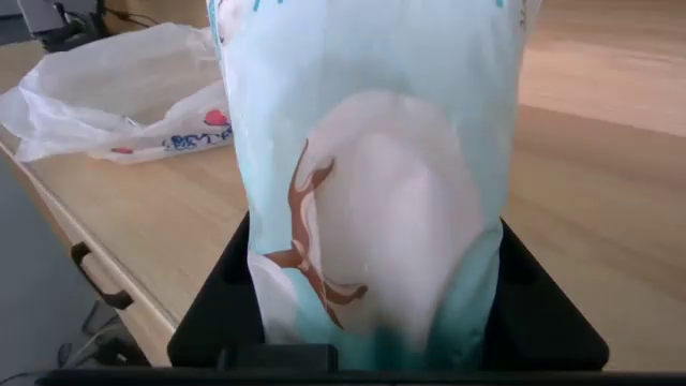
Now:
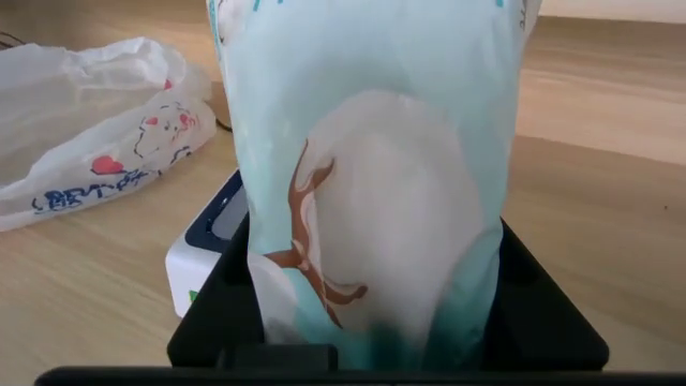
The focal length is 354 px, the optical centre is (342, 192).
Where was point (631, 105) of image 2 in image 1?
out of view
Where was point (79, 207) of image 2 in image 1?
[194, 149]
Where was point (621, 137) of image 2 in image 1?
out of view
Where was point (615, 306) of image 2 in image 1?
[641, 272]
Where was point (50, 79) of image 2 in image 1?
[178, 52]
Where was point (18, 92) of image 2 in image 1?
[156, 61]
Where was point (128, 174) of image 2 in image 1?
[230, 126]
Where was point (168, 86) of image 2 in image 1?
hidden
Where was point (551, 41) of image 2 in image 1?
[640, 20]
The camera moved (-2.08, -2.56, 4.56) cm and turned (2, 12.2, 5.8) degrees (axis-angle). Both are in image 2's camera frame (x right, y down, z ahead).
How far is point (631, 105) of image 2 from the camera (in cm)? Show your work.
Same point in image 1: out of view, so can't triangulate
Estimated depth ≈ 37.9 cm
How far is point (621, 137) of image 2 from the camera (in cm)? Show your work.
Same point in image 1: out of view, so can't triangulate
Estimated depth ≈ 39.9 cm
